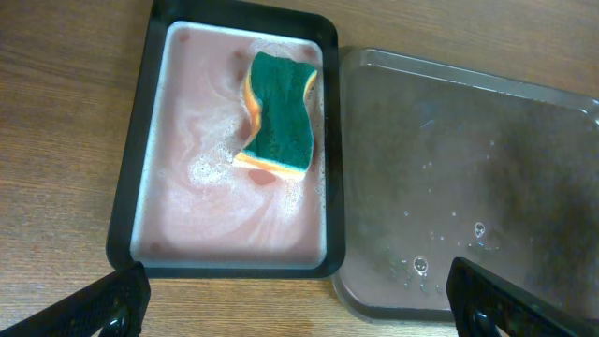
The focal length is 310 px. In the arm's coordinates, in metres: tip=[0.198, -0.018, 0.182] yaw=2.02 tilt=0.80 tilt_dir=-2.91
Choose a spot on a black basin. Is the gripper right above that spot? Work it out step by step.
Black basin: at (126, 202)
Spot straight below the gripper: (255, 271)
Offset right in the picture ≈ -0.109 m
Offset up in the picture ≈ 0.054 m
Picture right, in the arm's axes = (cos(yaw), sin(yaw)) = (cos(2.02), sin(2.02)) = (-0.434, 0.901)
Picture up, in the arm's axes = (-sin(yaw), cos(yaw)) = (-0.901, -0.434)
Move = offset right · picture right + offset up · picture up = -0.109 · (-0.434, 0.901) + 0.054 · (-0.901, -0.434) = (-0.001, -0.122) m
New position = tip + move = (0.198, -0.018) + (-0.001, -0.122) = (0.197, -0.140) m
Distance to move = √((-0.001)² + (-0.122)²) = 0.122 m
Lined up (within 0.02 m)? 0.122 ≥ 0.02, so no
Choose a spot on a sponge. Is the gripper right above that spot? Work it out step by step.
Sponge: at (279, 114)
Spot straight below the gripper: (255, 271)
Offset right in the picture ≈ 0.014 m
Offset up in the picture ≈ 0.142 m
Picture right, in the arm's axes = (cos(yaw), sin(yaw)) = (cos(2.02), sin(2.02)) = (-0.434, 0.901)
Picture up, in the arm's axes = (-sin(yaw), cos(yaw)) = (-0.901, -0.434)
Move = offset right · picture right + offset up · picture up = 0.014 · (-0.434, 0.901) + 0.142 · (-0.901, -0.434) = (-0.134, -0.049) m
New position = tip + move = (0.198, -0.018) + (-0.134, -0.049) = (0.064, -0.067) m
Distance to move = √((-0.134)² + (-0.049)²) = 0.143 m
Lined up (within 0.02 m)? 0.143 ≥ 0.02, so no
